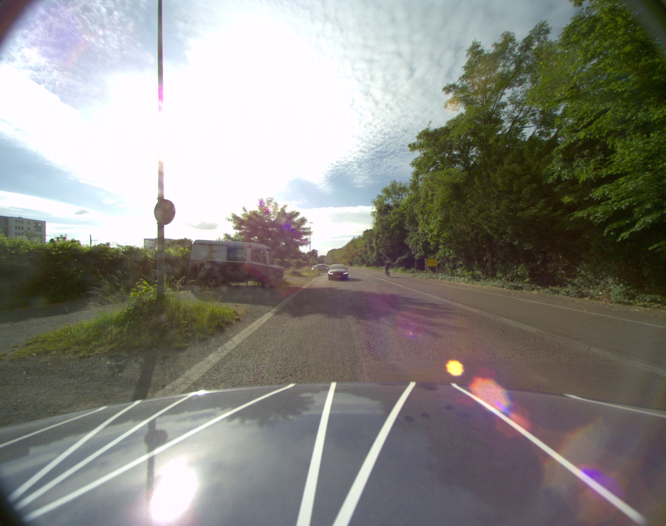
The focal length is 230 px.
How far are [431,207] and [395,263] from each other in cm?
1562

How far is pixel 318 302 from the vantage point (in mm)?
10165

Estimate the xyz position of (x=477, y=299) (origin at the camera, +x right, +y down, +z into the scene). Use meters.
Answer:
(6.02, 1.41, 9.81)

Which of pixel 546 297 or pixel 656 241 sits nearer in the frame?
pixel 656 241

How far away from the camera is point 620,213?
6415mm

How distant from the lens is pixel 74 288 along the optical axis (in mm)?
8511

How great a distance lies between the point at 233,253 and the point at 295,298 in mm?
6443

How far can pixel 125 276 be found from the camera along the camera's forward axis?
402 inches

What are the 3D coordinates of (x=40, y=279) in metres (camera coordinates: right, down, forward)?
(-9.37, 0.45, 7.47)

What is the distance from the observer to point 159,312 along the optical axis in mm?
5093

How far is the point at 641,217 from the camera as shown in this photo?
6.09 m

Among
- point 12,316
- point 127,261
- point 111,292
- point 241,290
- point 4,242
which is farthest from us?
point 241,290

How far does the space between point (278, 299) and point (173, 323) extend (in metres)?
6.06

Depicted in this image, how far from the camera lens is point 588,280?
29.4ft

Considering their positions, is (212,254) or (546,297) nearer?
(546,297)

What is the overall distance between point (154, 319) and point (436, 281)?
18.2 m

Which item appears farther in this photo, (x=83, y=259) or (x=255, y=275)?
(x=255, y=275)

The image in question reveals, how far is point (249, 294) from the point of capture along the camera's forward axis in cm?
1146

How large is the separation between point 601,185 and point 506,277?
5735 millimetres

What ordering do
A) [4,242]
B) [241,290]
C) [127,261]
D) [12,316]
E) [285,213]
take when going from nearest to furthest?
[12,316], [4,242], [127,261], [241,290], [285,213]

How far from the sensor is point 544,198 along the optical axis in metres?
9.10

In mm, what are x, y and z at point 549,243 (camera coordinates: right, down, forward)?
(8144, -839, 8833)

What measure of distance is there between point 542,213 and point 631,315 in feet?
12.9
